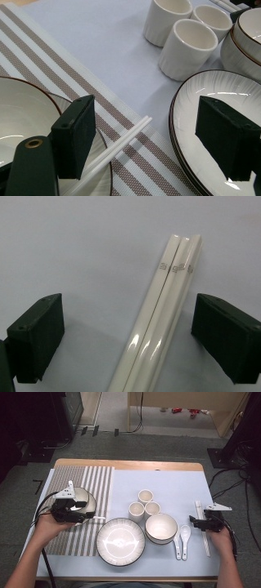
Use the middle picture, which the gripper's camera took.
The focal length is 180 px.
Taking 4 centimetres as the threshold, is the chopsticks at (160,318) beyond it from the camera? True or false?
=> true
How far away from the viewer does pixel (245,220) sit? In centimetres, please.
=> about 15.7 centimetres
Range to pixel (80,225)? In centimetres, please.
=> about 14.1 centimetres
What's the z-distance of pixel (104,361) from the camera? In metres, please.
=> about 0.094 metres
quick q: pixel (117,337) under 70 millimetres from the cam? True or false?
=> false
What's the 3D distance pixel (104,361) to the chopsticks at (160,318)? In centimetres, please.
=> about 3.8 centimetres
